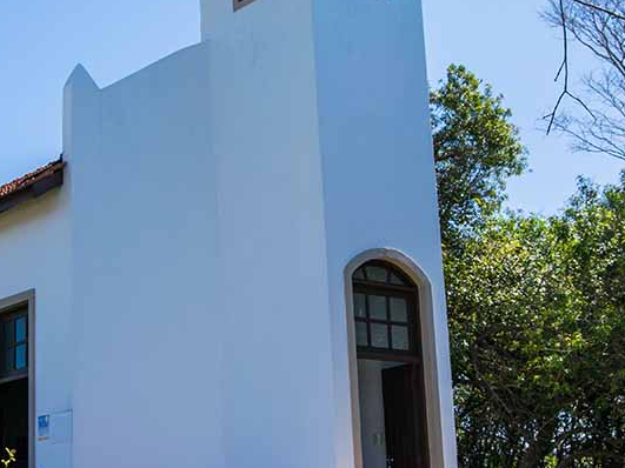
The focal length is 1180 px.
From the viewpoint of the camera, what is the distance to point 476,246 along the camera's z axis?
16385mm

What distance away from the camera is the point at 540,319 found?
50.1 feet

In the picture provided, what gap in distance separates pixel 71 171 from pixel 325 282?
4043mm

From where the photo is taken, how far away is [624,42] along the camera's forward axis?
1534 cm

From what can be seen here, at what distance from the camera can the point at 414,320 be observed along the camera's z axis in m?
12.0

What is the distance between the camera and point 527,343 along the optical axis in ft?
50.5

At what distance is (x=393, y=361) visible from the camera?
11.9 meters

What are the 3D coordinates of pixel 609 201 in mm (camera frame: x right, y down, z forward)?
(4155, -454, 16752)

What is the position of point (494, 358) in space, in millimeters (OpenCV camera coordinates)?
(2425, 1657, 15813)

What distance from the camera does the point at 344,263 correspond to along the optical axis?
11137 mm

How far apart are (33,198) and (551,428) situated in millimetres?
7562

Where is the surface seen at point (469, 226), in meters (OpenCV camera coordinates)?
(2.36, -0.12, 17.96)

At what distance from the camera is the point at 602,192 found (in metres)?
17.5

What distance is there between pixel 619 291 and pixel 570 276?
66 centimetres

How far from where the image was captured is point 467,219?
18.0 m
